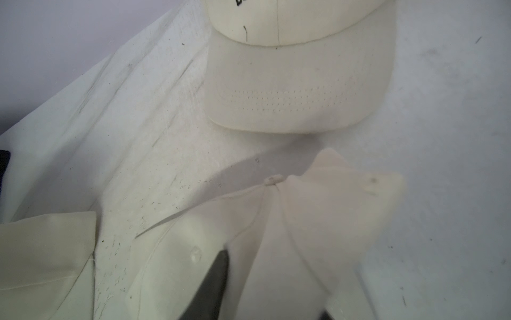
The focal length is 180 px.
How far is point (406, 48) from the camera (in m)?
0.145
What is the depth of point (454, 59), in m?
0.132
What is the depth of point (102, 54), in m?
0.307
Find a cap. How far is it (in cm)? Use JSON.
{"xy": [300, 58], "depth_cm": 15.5}
